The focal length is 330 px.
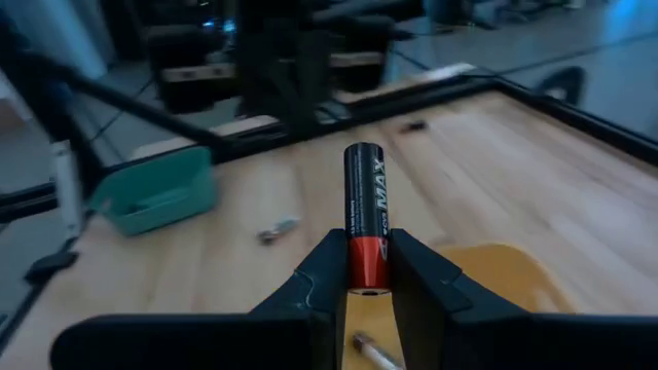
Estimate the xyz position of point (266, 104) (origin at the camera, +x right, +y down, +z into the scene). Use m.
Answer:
(-0.049, -0.063, 0.250)

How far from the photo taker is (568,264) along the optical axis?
0.29 meters

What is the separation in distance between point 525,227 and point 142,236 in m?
0.47

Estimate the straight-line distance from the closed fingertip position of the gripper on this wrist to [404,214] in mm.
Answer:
289

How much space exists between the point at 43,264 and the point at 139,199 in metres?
0.14

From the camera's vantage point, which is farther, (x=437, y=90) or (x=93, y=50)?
(x=93, y=50)

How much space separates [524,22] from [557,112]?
14.433ft

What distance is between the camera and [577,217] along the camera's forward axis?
1.096 ft

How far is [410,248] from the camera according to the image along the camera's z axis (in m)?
0.09

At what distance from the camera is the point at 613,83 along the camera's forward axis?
7.635 feet

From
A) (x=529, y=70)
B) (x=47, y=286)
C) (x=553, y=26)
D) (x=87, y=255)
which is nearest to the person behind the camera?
(x=47, y=286)

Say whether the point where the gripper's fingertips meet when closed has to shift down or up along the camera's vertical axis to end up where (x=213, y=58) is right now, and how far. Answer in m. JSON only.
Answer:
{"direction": "up", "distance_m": 0.113}

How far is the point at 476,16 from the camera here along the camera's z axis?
4.34 meters

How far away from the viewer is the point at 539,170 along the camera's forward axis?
0.41 metres

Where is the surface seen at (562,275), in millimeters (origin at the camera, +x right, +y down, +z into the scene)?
(199, 76, 285)

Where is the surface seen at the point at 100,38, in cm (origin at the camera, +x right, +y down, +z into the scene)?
(-308.4, -198.3, 438.7)

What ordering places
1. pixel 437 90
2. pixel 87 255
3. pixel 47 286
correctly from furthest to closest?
pixel 437 90
pixel 87 255
pixel 47 286

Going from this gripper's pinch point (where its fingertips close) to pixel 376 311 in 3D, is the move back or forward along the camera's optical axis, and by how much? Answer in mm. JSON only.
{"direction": "forward", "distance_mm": 171}

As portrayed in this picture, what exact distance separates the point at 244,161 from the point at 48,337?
337 millimetres

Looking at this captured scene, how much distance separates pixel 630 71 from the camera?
241.9cm

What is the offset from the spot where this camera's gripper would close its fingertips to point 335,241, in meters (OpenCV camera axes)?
(-0.010, -0.003, -0.015)

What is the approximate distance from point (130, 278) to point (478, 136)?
1.650 ft

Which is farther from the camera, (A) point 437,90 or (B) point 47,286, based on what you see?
(A) point 437,90

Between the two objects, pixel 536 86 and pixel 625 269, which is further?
pixel 536 86

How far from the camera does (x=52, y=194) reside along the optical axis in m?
0.57

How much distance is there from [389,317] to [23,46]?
569 millimetres

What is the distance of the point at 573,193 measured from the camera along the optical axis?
362mm
